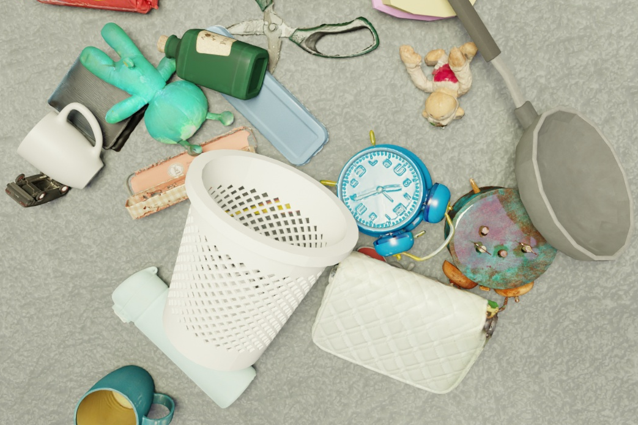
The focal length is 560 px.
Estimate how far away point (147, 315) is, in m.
0.698
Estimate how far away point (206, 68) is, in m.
0.642
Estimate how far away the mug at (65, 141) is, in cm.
71.7
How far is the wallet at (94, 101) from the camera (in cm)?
73.7
